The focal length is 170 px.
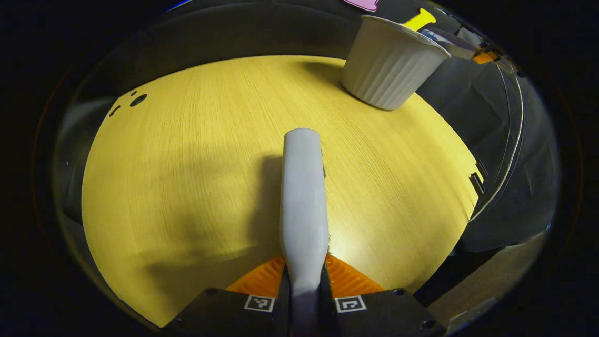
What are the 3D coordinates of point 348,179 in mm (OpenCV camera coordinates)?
(72, 18, 239)

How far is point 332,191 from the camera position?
223mm

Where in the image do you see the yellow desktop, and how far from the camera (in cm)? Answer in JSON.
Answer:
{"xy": [180, 160], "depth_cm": 19.8}

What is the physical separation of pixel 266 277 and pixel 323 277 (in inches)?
1.63

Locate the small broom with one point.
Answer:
[302,197]

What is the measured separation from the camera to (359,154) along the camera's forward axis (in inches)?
10.74

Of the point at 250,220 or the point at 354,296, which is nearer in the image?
the point at 354,296

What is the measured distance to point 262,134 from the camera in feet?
0.824

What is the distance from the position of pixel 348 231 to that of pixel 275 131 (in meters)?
0.199

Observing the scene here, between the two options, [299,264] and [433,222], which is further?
[433,222]

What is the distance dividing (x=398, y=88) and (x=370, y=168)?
246 millimetres

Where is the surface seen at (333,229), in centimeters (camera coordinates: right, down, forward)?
(4.3, 8.6, 19.4)

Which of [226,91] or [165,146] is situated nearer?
[165,146]

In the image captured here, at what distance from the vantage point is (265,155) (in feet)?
0.759

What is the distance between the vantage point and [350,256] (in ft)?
0.584

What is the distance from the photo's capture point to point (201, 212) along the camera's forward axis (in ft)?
0.565

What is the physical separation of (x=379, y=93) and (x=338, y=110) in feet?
0.437

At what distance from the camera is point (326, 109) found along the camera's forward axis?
321mm

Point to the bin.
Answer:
(388,65)

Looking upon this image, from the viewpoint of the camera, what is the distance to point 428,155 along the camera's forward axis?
328 millimetres
